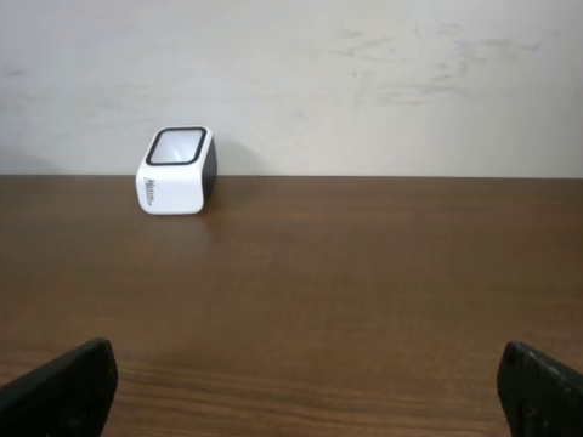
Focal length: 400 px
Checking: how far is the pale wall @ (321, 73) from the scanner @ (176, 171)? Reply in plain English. ~24.2 cm
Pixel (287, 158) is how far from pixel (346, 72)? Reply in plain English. Just about 15.9 cm.
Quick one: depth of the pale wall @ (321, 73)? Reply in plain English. That's 55.3 cm.
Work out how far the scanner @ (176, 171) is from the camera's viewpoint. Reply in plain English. Looks like 52.6 cm.
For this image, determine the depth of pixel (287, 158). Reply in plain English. The depth is 62.6 cm.
